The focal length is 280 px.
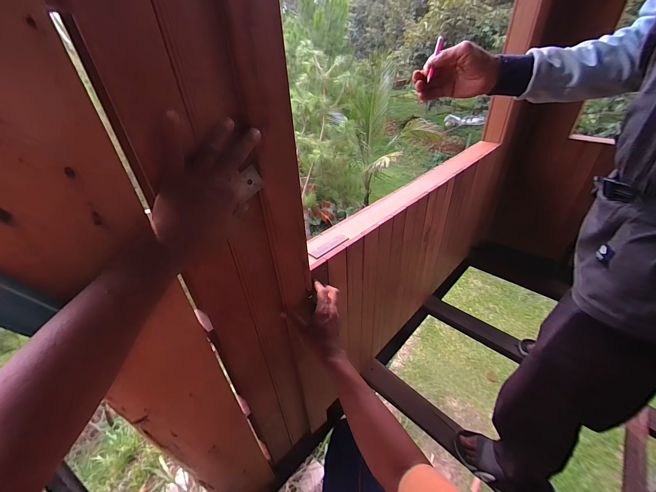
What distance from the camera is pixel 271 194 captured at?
441mm

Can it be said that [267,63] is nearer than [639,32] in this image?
Yes

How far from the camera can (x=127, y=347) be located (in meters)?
0.29

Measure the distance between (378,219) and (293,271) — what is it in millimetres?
320

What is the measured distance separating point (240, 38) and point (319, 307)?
446 mm

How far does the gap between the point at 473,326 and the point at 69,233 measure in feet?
4.63

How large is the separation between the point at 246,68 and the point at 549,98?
1.558ft

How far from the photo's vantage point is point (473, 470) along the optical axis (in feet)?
2.63

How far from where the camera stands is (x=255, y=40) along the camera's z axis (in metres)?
0.33

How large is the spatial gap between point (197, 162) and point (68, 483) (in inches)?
92.55

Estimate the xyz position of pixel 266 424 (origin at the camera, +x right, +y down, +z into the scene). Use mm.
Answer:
(-158, 459, 713)

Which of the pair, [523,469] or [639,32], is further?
[523,469]

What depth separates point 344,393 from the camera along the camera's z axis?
0.51 meters

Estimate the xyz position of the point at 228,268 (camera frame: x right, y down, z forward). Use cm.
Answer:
(-16.1, 3.6, 44.6)

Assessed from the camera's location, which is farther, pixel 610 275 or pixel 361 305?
pixel 361 305

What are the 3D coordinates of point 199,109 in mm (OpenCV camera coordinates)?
(-154, -163, 331)

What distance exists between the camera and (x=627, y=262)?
352 mm

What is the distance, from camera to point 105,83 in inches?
11.01

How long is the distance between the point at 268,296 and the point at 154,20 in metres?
0.42

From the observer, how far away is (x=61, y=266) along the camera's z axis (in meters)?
0.28

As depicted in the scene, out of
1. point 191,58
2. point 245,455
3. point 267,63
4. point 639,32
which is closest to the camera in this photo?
point 191,58

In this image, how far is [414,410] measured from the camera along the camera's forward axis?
0.97 metres

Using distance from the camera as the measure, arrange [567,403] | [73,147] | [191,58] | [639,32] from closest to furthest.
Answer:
[73,147]
[191,58]
[639,32]
[567,403]
